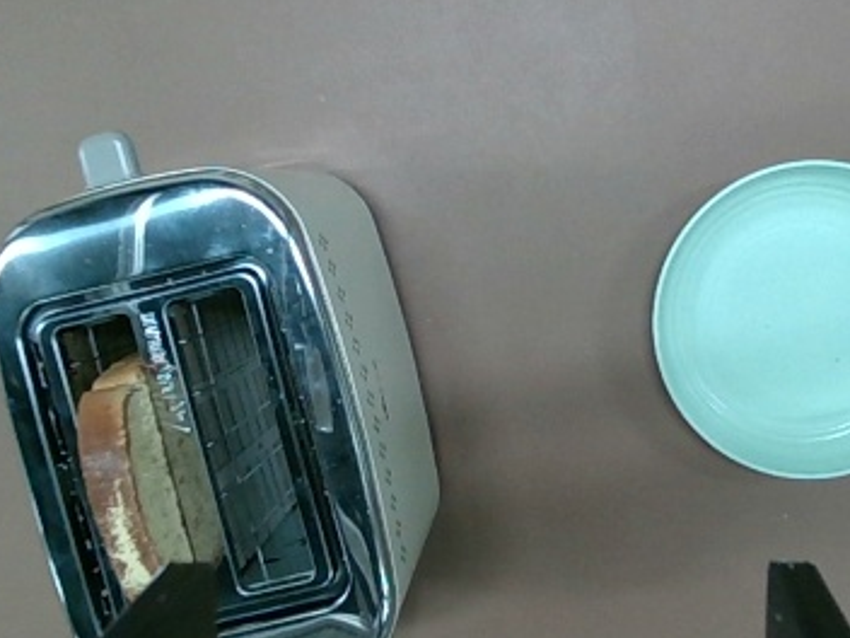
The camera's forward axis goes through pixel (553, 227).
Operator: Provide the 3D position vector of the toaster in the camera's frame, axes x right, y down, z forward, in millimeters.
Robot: [-137, 27, 418]
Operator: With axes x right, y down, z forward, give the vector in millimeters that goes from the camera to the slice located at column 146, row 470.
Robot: [-172, 102, 392]
